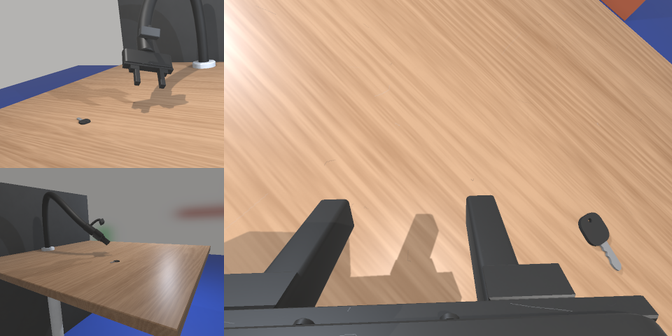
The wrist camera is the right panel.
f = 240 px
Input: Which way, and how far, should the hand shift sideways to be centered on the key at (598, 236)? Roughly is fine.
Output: Roughly 15 cm right.
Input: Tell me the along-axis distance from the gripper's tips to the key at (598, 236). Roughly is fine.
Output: About 7 cm, forward only.
